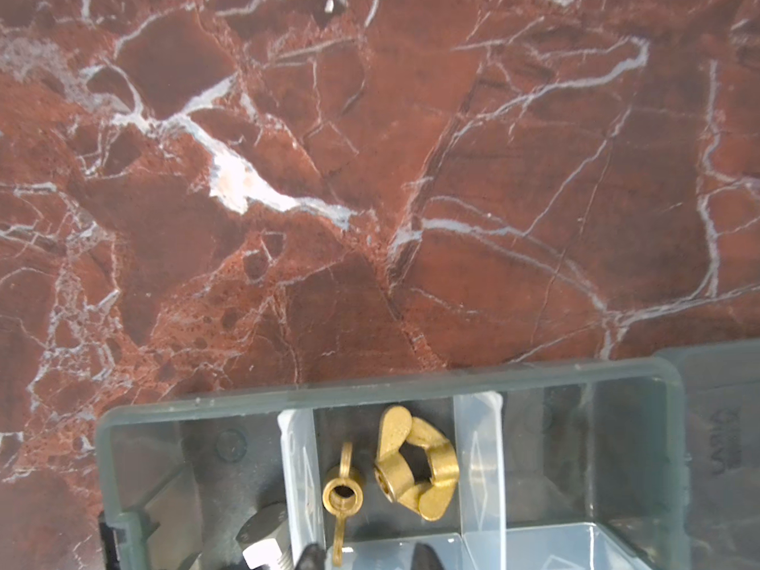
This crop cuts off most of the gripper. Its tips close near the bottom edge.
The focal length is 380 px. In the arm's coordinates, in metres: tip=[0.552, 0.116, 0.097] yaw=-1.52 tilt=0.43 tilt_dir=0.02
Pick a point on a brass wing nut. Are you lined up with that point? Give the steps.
Brass wing nut: pixel (424, 497)
Going straight down, the gripper lands at: (367, 452)
Error right in the picture ~ 0.024 m
Error up in the picture ~ -0.014 m
Picture right, in the arm's axes = (cos(yaw), sin(yaw)) = (cos(-1.52), sin(-1.52)) = (0.051, -0.999)
Picture up, in the arm's axes = (-sin(yaw), cos(yaw)) = (0.999, 0.051)
Move = error right * picture right + error up * picture up = 0.024 * (0.051, -0.999) + (-0.014) * (0.999, 0.051) = (-0.013, -0.025) m
New position = tip + move = (0.552, 0.116) + (-0.013, -0.025) = (0.539, 0.091) m
Distance to move = sqrt((-0.013)**2 + (-0.025)**2) = 0.028 m
Lined up (within 0.02 m)? 0.028 >= 0.02, so no
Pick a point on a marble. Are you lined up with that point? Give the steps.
Marble: pixel (155, 198)
Going straight down, the gripper lands at: (367, 452)
Error right in the picture ~ -0.094 m
Error up in the picture ~ 0.106 m
Picture right, in the arm's axes = (cos(yaw), sin(yaw)) = (cos(-1.52), sin(-1.52)) = (0.051, -0.999)
Picture up, in the arm's axes = (-sin(yaw), cos(yaw)) = (0.999, 0.051)
Move = error right * picture right + error up * picture up = -0.094 * (0.051, -0.999) + 0.106 * (0.999, 0.051) = (0.101, 0.099) m
New position = tip + move = (0.552, 0.116) + (0.101, 0.099) = (0.653, 0.215) m
Distance to move = sqrt(0.101**2 + 0.099**2) = 0.141 m
Lined up (within 0.02 m)? 0.141 >= 0.02, so no
